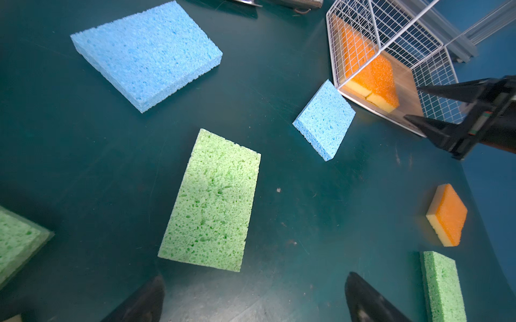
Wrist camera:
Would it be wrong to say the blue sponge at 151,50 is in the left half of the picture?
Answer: no
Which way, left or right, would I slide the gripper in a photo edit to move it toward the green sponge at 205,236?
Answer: left
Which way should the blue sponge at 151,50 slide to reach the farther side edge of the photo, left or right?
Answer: right
